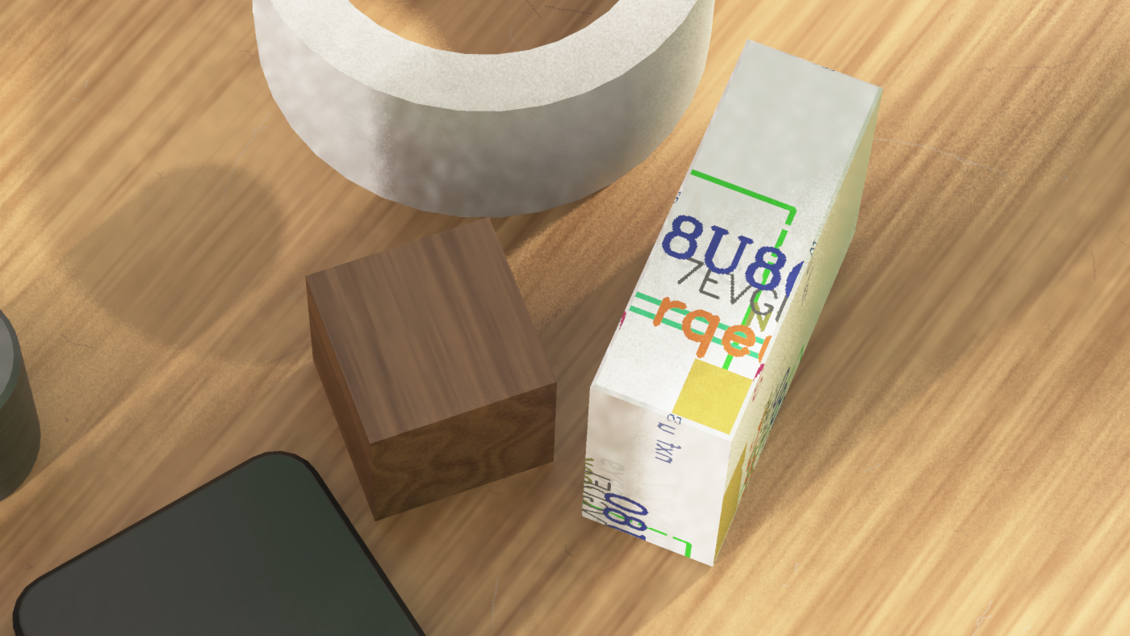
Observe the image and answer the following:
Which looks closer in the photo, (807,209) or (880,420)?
(807,209)

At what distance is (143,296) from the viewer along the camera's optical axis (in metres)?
0.812

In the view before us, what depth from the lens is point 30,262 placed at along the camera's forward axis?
0.815 m

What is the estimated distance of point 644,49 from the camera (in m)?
0.787

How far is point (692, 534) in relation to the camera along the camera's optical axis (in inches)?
30.55

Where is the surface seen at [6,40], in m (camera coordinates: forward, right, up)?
(0.840, -0.126, 0.062)

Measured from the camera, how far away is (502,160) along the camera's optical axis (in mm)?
799

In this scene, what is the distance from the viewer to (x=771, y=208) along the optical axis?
75.0cm

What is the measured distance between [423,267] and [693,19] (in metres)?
0.082

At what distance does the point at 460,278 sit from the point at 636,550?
0.231 ft

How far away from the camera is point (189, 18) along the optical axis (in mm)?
843

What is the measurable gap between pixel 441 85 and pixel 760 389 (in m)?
0.097

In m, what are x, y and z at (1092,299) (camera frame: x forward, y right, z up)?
(0.817, 0.115, 0.004)

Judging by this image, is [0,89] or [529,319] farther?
[0,89]

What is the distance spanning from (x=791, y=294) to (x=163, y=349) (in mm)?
147

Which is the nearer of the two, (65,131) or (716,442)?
(716,442)

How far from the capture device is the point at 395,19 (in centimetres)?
84.4

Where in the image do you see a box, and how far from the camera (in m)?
(727, 302), 0.741 m
